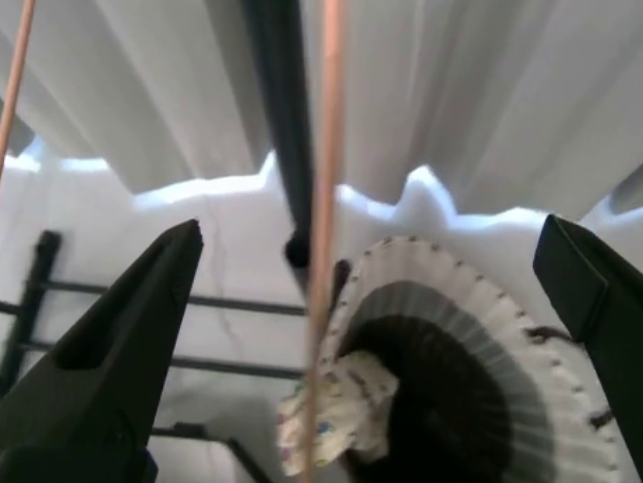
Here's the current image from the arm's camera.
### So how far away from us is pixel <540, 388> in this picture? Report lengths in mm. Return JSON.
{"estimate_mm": 693}

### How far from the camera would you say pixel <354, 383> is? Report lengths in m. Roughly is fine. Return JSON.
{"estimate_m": 0.58}

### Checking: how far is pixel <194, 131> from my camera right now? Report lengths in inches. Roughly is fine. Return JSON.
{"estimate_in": 40}

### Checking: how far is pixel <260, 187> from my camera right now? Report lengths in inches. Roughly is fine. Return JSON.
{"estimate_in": 46}

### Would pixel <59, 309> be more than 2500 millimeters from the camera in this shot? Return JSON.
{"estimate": false}

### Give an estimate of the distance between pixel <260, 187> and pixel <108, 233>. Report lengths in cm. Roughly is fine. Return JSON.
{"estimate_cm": 40}

